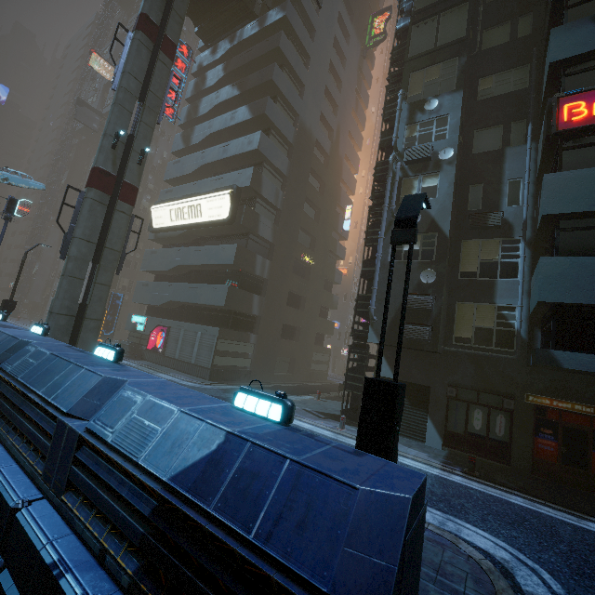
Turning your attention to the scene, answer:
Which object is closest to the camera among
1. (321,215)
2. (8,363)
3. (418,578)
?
(418,578)

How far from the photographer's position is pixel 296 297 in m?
28.5

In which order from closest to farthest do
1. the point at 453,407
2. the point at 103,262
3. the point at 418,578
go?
the point at 418,578
the point at 453,407
the point at 103,262

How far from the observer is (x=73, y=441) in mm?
5426

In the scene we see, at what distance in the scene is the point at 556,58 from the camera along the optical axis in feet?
35.7

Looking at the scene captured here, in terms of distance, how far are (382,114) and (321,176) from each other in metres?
12.2

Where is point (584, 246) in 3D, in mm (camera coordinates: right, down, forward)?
(9211, -1627, 9555)

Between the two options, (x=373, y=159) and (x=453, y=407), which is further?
(x=373, y=159)

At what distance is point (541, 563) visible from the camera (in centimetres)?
586

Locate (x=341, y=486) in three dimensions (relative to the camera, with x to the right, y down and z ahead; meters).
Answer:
(0.49, 2.10, 3.30)

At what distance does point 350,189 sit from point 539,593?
35.7m

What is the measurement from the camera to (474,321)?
13102 mm

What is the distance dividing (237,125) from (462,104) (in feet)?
56.5

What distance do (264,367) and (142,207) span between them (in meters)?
34.2

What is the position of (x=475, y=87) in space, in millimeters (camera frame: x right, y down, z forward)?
(9164, -10791, 15312)

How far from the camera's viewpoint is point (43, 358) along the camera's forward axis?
8.25 metres

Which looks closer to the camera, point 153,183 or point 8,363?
point 8,363

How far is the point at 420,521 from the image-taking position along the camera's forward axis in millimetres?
3668

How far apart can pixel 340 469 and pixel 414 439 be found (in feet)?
38.3

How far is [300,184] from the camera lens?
2703 centimetres

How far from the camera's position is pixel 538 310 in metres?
10.8

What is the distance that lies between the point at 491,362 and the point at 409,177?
9274mm

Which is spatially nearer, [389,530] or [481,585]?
[389,530]
